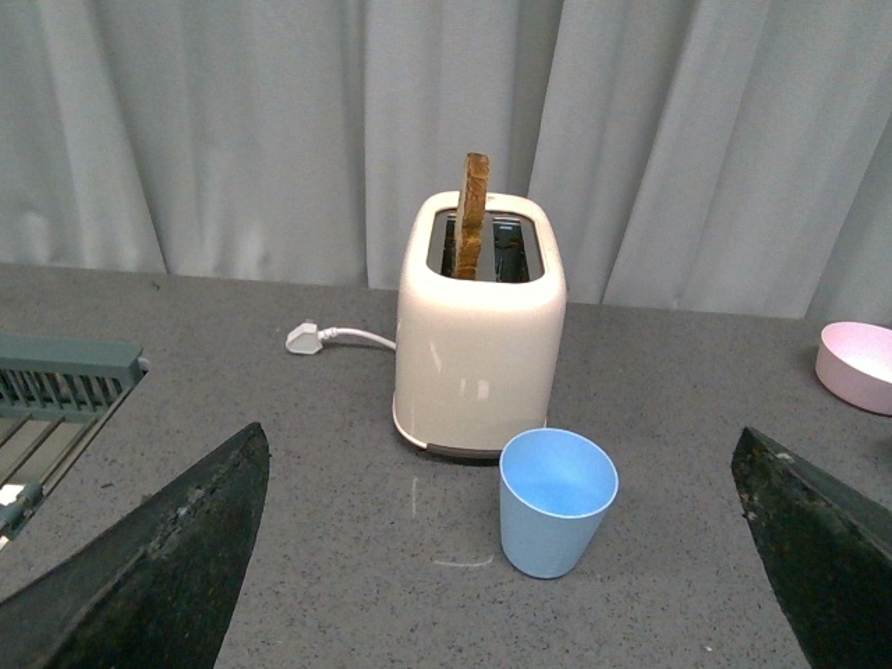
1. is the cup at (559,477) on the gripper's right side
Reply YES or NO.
YES
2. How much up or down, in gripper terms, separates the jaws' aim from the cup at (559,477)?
Down by 8.7 inches
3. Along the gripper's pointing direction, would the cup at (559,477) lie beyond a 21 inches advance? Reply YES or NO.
NO
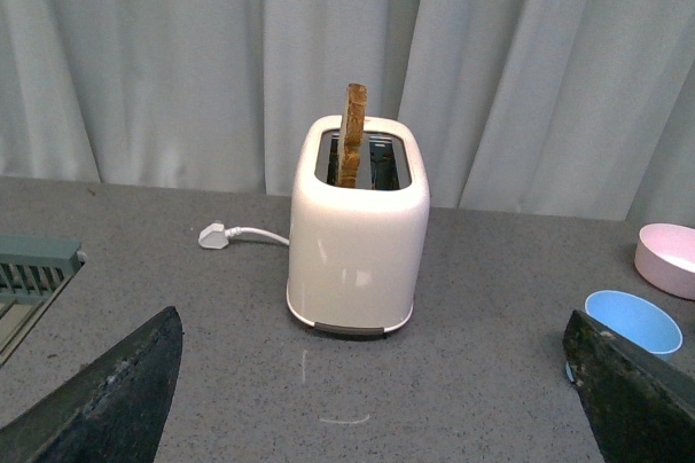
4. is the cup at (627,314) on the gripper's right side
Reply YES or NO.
YES
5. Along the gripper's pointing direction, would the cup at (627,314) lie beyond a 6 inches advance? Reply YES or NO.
YES
